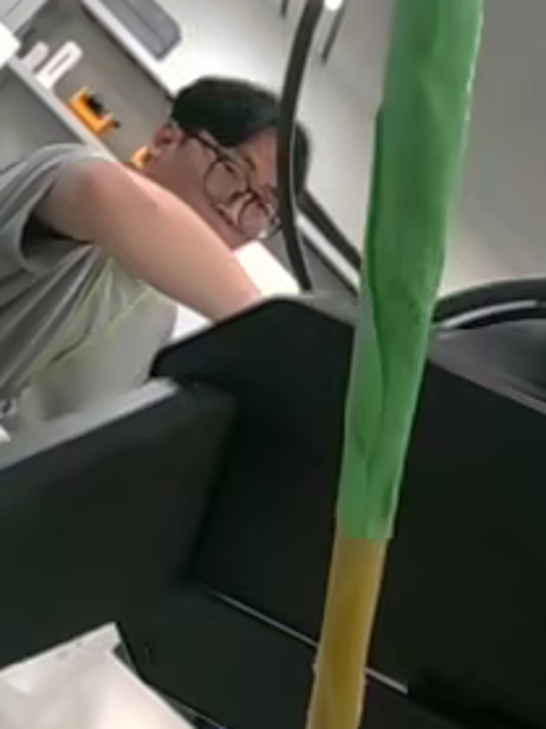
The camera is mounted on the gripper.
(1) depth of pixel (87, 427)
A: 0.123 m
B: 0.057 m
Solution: A: 0.123 m
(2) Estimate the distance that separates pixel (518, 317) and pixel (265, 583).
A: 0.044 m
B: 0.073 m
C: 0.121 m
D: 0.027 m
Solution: B: 0.073 m
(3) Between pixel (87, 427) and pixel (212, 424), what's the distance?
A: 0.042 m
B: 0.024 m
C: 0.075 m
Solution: B: 0.024 m
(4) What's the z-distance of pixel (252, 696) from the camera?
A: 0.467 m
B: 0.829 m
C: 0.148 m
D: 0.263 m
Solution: C: 0.148 m
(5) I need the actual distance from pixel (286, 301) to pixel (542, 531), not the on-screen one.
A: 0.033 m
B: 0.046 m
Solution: B: 0.046 m
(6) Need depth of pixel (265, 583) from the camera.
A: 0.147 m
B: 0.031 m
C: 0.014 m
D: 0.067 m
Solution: A: 0.147 m
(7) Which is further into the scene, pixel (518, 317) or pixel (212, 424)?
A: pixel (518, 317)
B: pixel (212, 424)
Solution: A: pixel (518, 317)
